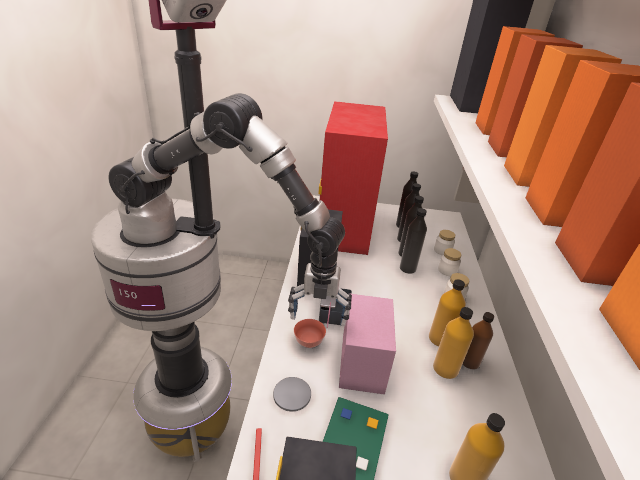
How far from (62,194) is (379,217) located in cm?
139.6

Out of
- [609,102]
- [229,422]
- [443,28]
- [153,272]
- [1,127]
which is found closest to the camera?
[609,102]

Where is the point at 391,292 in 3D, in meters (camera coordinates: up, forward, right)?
(-0.193, 1.505, 0.264)

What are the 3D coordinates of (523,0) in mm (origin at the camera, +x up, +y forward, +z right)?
(819, 1396, 696)

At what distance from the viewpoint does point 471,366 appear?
1.225 metres

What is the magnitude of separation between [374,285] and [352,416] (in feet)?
1.845

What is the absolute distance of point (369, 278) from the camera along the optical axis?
156.3 centimetres

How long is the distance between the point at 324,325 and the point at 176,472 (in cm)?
93.9

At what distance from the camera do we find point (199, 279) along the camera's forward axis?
1180 millimetres

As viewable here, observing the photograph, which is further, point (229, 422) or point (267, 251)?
point (267, 251)

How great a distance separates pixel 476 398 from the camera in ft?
3.778

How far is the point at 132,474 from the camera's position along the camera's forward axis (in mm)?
1632

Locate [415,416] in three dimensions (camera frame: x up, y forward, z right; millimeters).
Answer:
(-472, 1091, 255)

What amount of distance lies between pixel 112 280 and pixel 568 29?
1.733 meters

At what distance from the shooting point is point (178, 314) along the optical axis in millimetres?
1184

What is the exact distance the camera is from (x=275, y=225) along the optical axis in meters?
2.698

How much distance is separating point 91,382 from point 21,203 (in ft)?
3.063

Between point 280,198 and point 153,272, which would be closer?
point 153,272

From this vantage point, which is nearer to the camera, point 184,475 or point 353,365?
point 353,365

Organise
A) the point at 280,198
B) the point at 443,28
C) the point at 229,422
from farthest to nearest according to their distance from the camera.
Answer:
the point at 280,198 > the point at 443,28 > the point at 229,422

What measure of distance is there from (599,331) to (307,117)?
190.7 centimetres

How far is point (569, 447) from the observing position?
1.474 m

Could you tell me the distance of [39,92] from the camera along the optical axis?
60.43 inches
